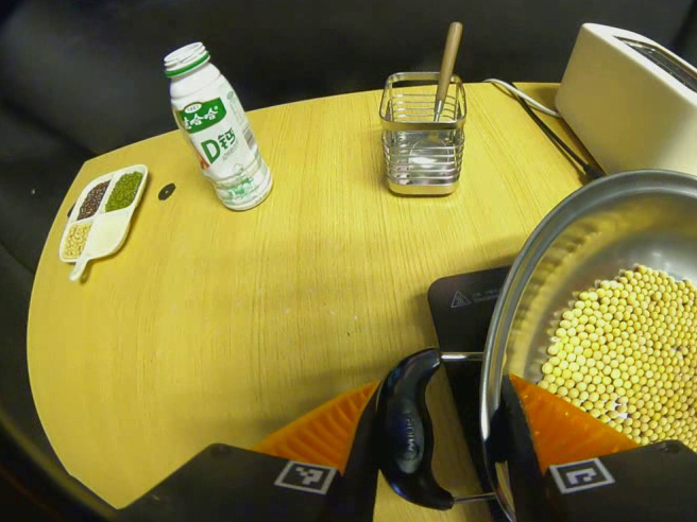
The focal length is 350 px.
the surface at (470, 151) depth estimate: 355 mm
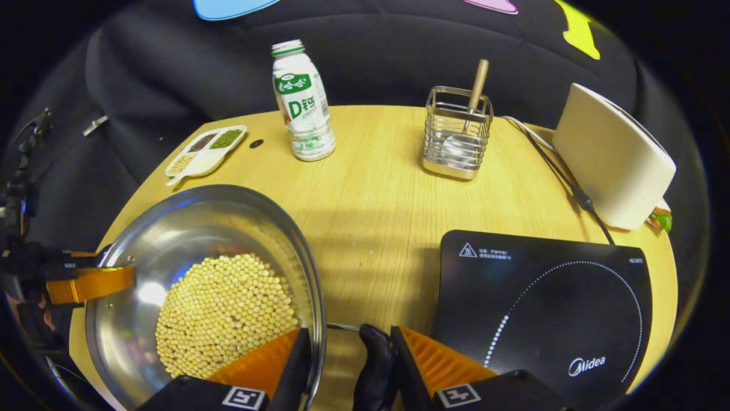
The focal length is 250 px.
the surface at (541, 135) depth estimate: 375 mm
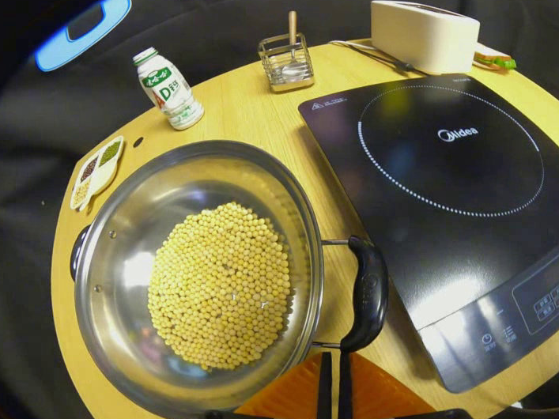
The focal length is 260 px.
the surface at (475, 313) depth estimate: 113 mm
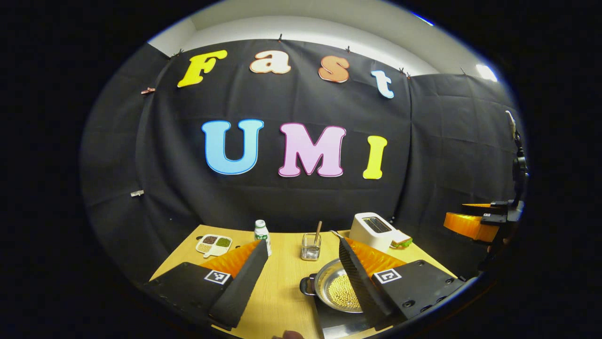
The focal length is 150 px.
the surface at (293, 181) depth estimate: 784 mm
